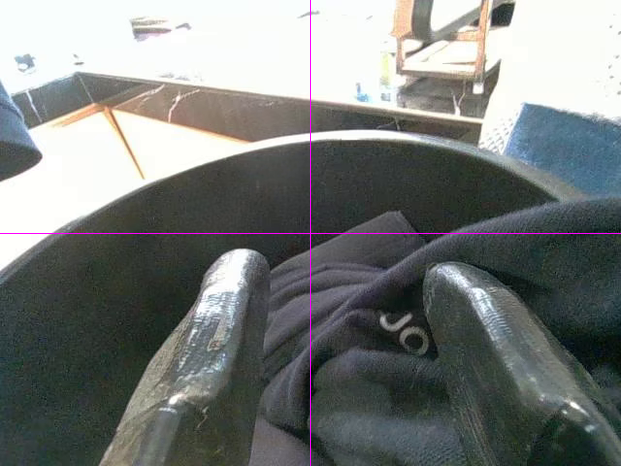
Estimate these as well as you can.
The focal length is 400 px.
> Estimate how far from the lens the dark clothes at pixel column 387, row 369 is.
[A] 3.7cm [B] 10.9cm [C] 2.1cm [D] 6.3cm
B
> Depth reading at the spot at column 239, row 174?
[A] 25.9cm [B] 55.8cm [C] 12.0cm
A
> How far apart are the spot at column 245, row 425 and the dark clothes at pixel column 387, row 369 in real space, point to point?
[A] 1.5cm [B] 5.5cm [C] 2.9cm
B
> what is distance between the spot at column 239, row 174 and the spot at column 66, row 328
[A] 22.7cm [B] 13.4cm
B
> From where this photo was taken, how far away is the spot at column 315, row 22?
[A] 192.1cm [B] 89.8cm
B
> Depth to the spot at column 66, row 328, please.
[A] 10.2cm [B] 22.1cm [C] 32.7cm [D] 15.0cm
B
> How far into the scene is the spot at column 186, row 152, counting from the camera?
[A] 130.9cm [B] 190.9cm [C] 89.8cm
C
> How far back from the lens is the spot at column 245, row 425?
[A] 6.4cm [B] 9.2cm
A
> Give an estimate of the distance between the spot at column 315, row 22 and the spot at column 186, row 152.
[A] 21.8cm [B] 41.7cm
B
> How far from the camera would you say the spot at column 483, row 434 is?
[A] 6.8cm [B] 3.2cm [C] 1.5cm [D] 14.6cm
A
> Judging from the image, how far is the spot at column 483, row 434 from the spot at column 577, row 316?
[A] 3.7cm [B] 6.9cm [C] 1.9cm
A
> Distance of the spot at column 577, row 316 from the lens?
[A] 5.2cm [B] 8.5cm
B
